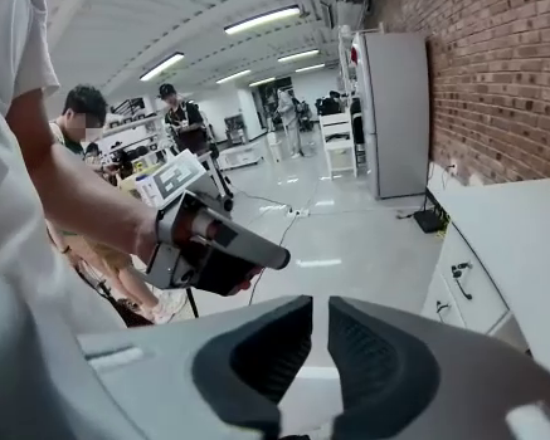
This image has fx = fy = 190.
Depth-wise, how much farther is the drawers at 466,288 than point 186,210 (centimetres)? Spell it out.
eleven centimetres

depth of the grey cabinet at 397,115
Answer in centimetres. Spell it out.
one hundred twenty-three centimetres

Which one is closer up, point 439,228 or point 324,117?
point 439,228

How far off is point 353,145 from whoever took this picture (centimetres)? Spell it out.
two hundred sixteen centimetres

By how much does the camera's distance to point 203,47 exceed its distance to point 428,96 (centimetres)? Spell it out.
two hundred twenty centimetres

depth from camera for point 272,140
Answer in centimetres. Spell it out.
three hundred seventy-two centimetres

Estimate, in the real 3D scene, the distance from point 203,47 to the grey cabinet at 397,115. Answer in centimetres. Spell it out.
four hundred forty-four centimetres

